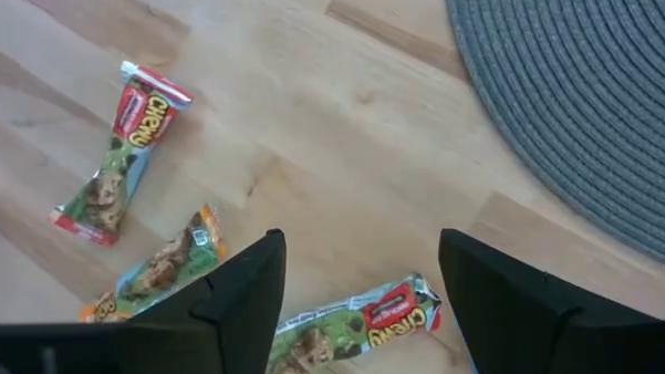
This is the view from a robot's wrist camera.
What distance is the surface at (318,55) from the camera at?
approximately 8.6in

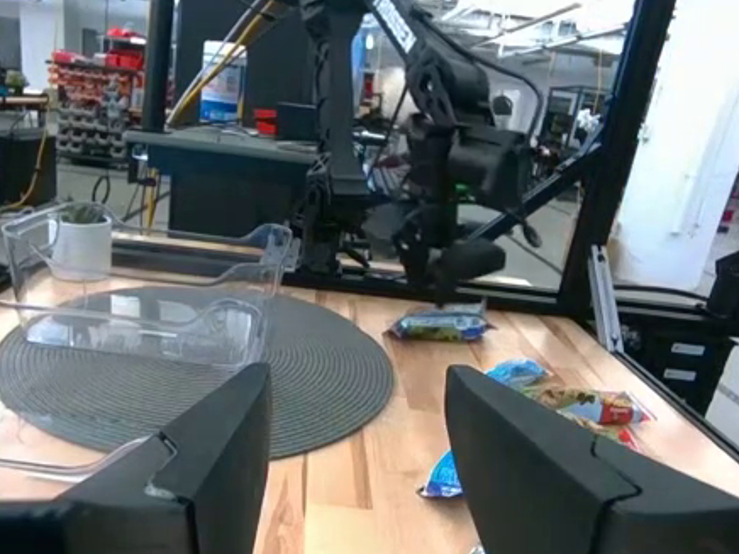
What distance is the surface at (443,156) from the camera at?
approximately 21.0in

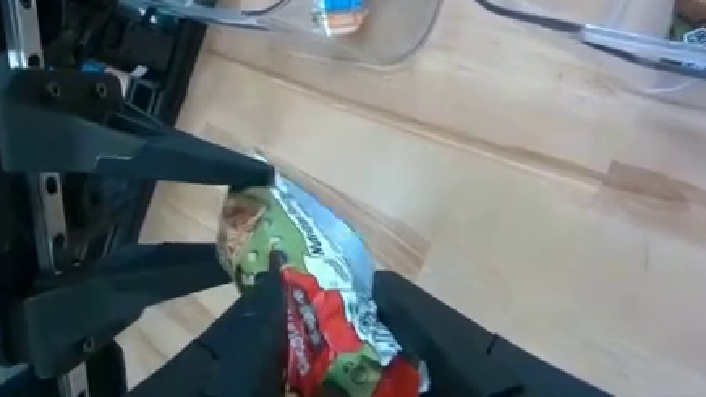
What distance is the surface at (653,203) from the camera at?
approximately 9.2in

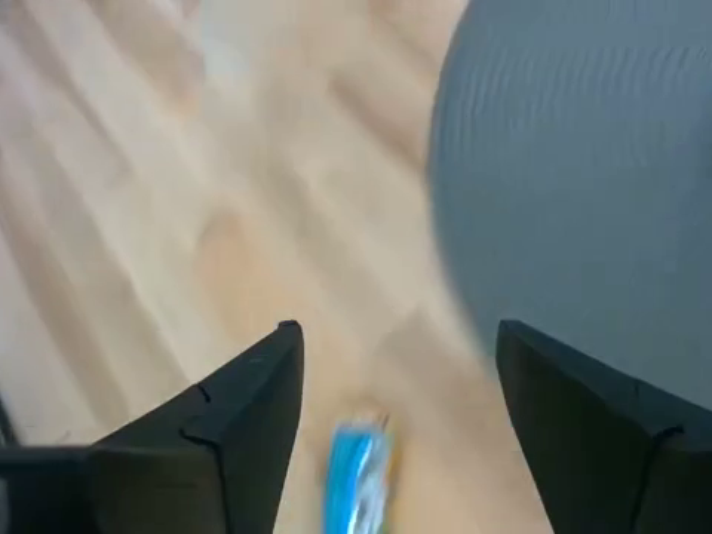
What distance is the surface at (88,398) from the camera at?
approximately 12.6in

